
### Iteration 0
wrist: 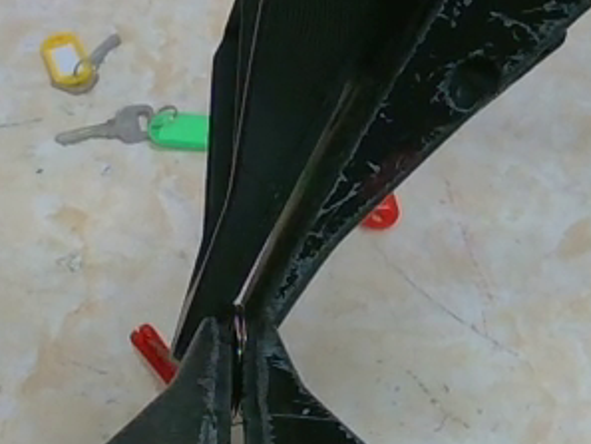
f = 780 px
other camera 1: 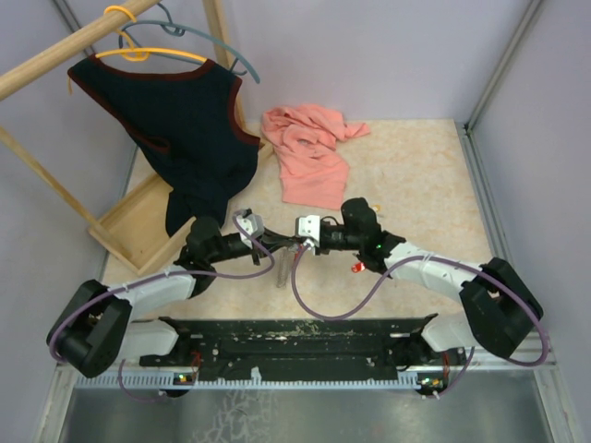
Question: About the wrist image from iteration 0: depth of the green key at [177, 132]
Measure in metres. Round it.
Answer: 0.40

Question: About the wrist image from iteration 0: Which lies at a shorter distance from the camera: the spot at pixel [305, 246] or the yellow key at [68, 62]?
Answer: spot at pixel [305, 246]


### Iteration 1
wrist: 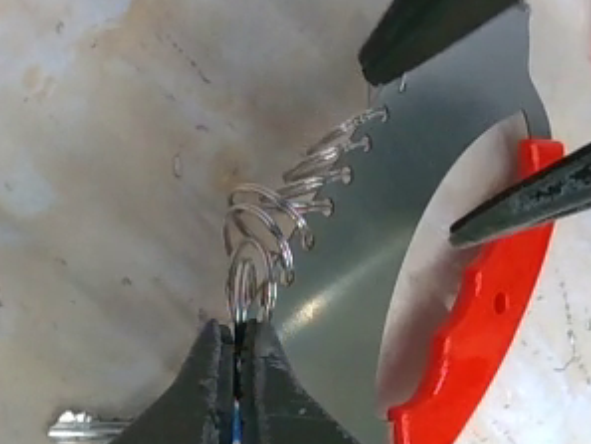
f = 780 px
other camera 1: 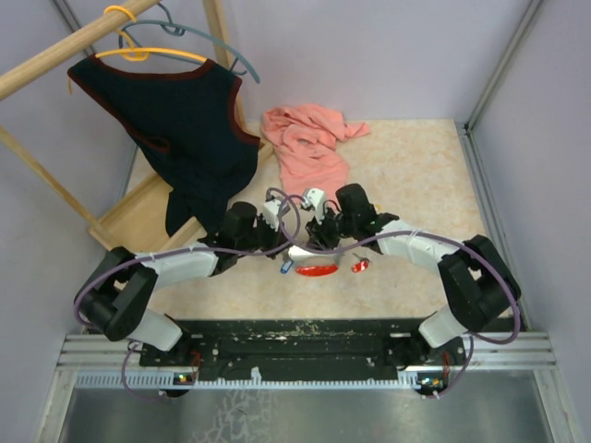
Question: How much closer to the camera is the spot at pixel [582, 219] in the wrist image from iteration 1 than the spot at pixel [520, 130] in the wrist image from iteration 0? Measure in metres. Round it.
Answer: 0.15

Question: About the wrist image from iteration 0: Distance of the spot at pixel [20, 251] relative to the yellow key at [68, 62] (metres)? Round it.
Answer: 0.13

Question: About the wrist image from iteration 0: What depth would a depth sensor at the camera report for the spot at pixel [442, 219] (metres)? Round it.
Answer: 0.37

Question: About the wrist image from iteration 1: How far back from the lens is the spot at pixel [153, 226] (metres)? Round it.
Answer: 0.21

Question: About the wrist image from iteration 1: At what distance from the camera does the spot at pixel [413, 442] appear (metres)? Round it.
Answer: 0.21

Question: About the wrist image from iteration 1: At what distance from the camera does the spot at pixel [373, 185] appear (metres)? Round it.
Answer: 0.22

